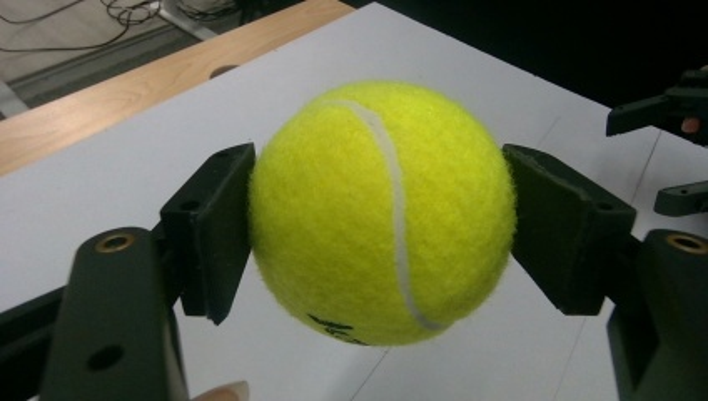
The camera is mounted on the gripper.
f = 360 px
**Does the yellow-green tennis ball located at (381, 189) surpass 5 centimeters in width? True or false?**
true

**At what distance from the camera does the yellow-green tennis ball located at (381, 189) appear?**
7.5 centimeters

